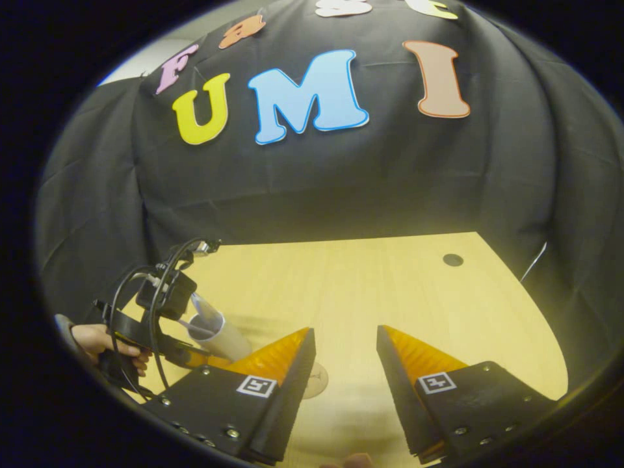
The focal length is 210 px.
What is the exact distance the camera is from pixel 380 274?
0.42 meters

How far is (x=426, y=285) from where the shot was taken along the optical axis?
1.175 ft

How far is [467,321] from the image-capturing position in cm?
24.6

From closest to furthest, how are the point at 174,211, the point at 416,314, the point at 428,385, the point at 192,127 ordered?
the point at 428,385 → the point at 416,314 → the point at 192,127 → the point at 174,211

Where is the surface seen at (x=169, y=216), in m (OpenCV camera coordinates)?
(-0.666, -0.094, 0.798)

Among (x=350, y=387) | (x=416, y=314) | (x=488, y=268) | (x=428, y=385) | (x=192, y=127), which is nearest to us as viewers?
(x=428, y=385)

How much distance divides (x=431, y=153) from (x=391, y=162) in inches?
4.36

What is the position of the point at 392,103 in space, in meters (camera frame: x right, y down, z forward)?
(0.179, -0.369, 0.390)

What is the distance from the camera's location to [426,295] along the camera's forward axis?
33.3cm

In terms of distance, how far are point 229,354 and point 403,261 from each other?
0.42m

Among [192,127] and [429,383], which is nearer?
[429,383]

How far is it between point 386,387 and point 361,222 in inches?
19.05

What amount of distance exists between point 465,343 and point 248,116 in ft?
2.67

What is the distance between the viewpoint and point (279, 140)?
1.783 feet

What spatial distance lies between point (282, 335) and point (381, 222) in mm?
427

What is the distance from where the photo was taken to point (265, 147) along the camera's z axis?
0.57 m

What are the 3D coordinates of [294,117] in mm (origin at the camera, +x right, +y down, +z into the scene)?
(-62, -363, 495)

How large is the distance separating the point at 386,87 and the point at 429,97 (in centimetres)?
11.2

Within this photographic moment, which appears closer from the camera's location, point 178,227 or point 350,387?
point 350,387

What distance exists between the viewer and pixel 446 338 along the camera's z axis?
234mm

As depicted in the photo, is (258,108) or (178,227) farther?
(178,227)

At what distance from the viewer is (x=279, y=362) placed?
0.305 feet

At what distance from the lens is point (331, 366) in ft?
0.80
